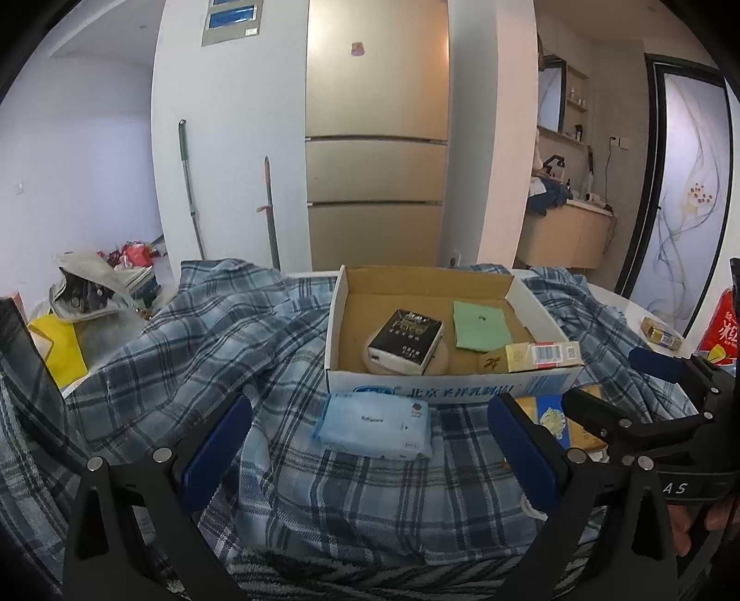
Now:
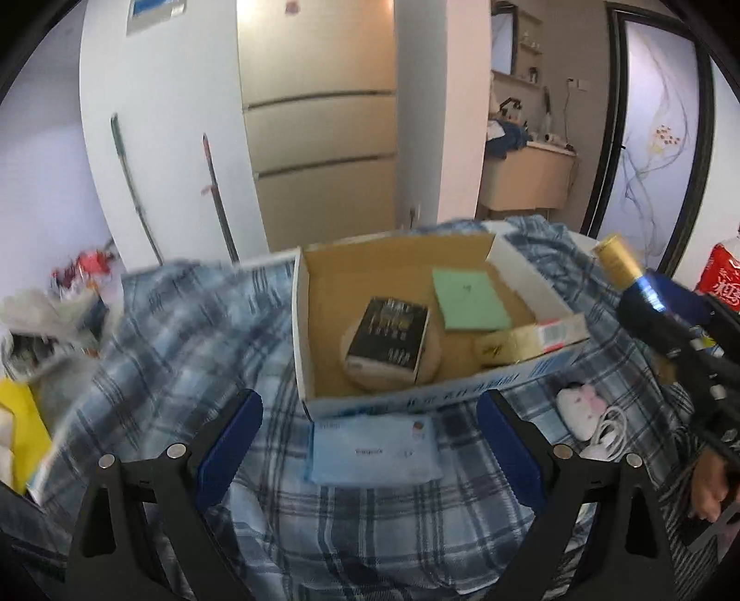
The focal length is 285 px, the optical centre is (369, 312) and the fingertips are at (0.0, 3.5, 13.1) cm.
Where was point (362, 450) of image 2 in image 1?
[366, 417]
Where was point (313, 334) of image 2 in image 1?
[343, 333]
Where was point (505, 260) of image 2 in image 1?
[521, 300]
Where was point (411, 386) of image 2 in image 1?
[417, 375]
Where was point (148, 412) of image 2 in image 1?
[188, 367]
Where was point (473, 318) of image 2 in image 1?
[483, 342]
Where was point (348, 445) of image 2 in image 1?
[355, 411]
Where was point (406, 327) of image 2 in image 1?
[420, 332]
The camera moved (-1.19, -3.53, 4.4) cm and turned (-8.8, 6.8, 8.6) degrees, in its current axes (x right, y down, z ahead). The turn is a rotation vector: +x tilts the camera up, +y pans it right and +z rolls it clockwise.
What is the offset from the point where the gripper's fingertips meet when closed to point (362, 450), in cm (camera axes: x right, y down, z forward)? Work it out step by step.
Same point in image 1: (366, 417)
Lens distortion: too large to triangulate
Depth by eye ≈ 15.0 cm
Right of the camera ≈ -0.4 cm
Down from the camera ≈ 7.9 cm
Offset = (right, down, depth) - fingertips = (-0.4, 7.9, 15.0) - (0.0, 3.5, 13.1) = (-0.4, 4.4, 1.9) cm
Would the fingertips close on that exact spot? no
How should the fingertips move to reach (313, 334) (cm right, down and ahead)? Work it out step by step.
Same point in image 1: (343, 333)
Lens distortion: small
Corrected for the turn = (343, 333) rotated by (8.8, -6.8, -8.6) degrees = (309, 296)
Parallax in y = 296 - 334 = -38 px
Pixels from centre = 296 - 312 = -16 px
Depth = (focal length · move down - pixels from centre · move ahead) / parallax = (285 · (-3.53) - (-16) · 4.4) / (-38) = (-1006.05 - (-70.4)) / (-38) = -935.65 / (-38) = 24.6 cm
Right of the camera = (x - centre x) · depth / focal length = (313 - 369) · 24.6 / 285 = -4.8 cm
Down from the camera = (y - centre y) · depth / focal length = (334 - 312) · 24.6 / 285 = 1.9 cm
Offset = (right, down, depth) - fingertips = (-4.8, 1.9, 24.6) - (0.0, 3.5, 13.1) = (-4.8, -1.6, 11.5) cm
Would the fingertips close on that exact spot? no
